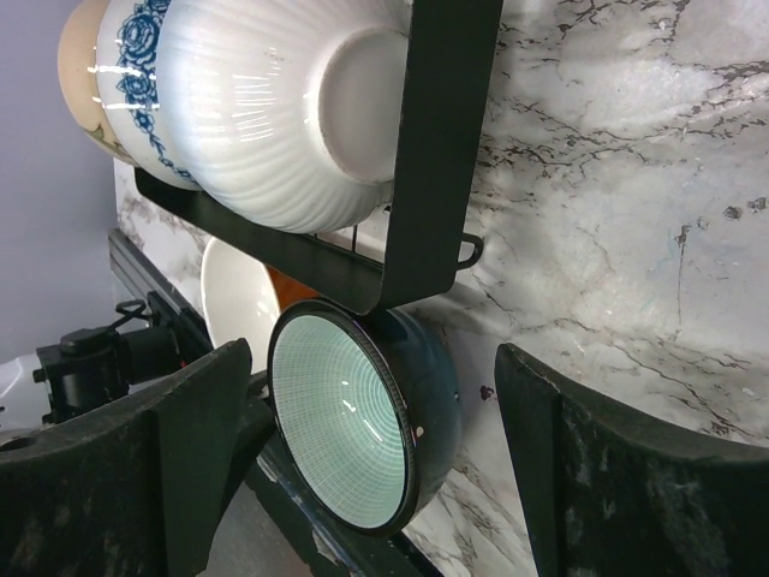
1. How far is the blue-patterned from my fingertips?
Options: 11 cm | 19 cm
19 cm
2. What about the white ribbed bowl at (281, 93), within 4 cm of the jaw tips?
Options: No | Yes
No
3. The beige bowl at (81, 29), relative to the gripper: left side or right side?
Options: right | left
left
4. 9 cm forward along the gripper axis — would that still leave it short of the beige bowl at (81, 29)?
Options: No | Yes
Yes
